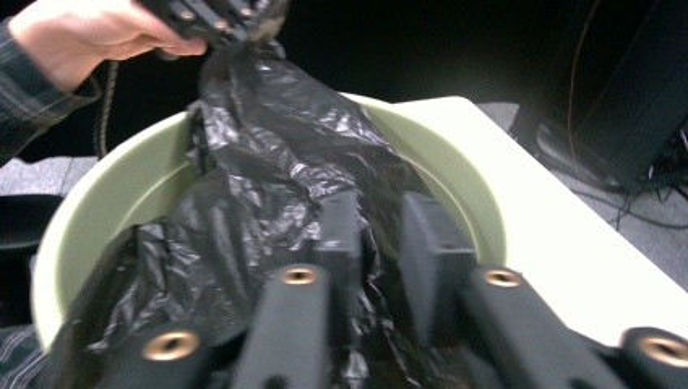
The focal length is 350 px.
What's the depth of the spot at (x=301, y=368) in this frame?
4.8 centimeters.
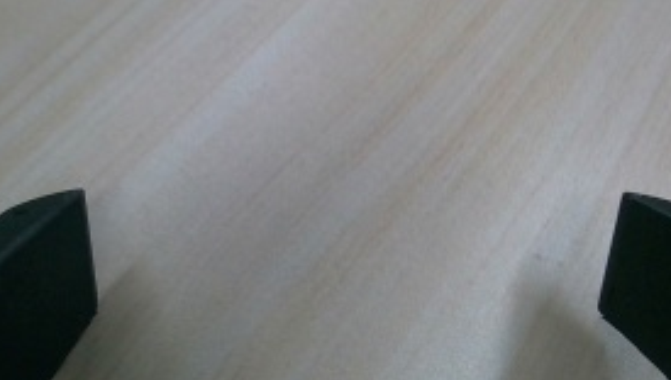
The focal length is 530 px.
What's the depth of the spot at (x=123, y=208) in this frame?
10.9 centimeters.
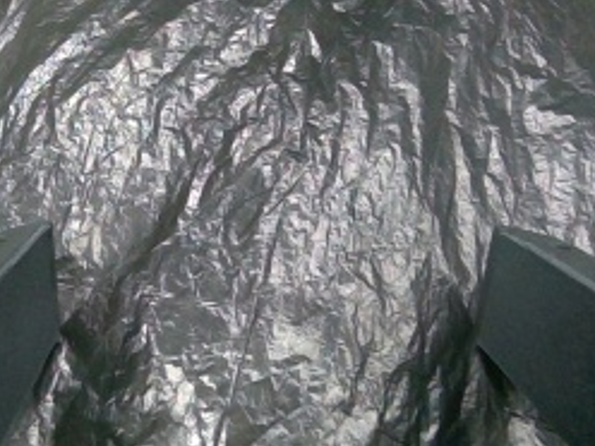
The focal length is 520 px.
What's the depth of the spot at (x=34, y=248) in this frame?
7.2 centimeters.
